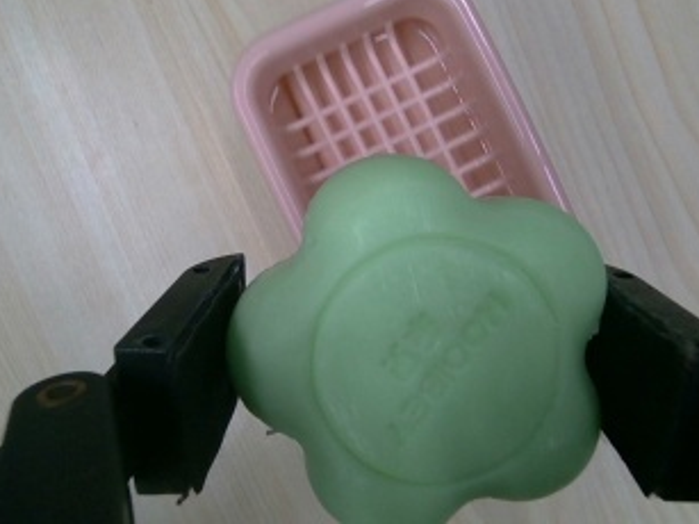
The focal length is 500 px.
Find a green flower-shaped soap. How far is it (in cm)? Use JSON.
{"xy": [420, 347], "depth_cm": 7.0}
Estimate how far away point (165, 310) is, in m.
0.076
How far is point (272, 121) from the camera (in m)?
0.163
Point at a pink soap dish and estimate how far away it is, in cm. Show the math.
Pixel: (385, 89)
Edge pixels: (273, 186), (508, 79)
Span in pixels = sqrt((508 - 273)^2 + (186 - 79)^2) = 258 px
Physical span: about 8.4 cm
Depth = focal length * physical span / span in pixels = 500 * 8.4 / 258 = 16.3 cm
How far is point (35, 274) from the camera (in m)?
0.188
